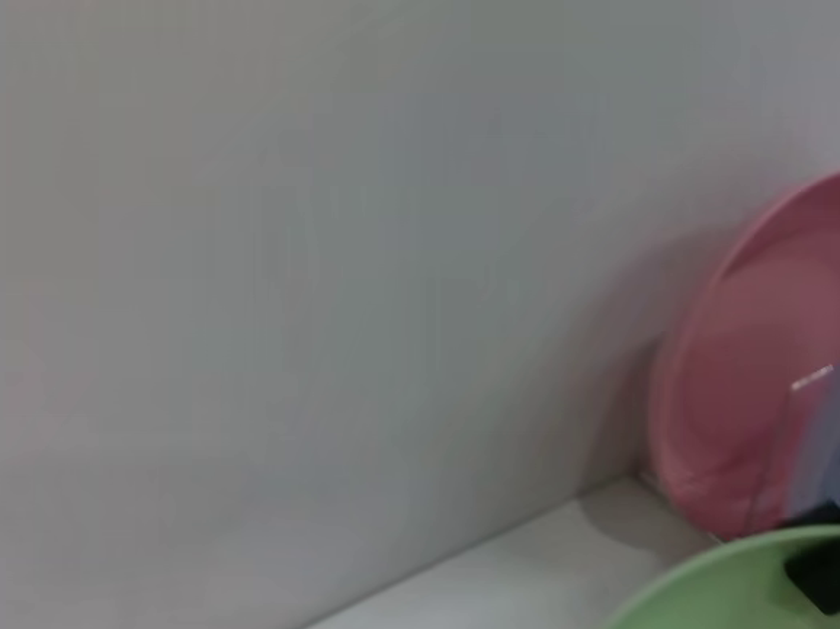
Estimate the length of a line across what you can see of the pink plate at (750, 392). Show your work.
Actual size: about 17.0 cm
Edge pixels: (690, 518), (812, 185)
Size in pixels = sqrt((812 - 690)^2 + (518 - 185)^2) = 355 px
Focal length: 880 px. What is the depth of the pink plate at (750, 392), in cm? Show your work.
Depth = focal length * actual size / size in pixels = 880 * 17.0 / 355 = 42.1 cm
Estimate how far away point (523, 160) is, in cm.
35.4
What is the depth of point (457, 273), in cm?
36.7
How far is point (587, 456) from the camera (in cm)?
48.9
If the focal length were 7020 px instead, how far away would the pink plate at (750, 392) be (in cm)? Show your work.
Depth = focal length * actual size / size in pixels = 7020 * 17.0 / 355 = 336.2 cm
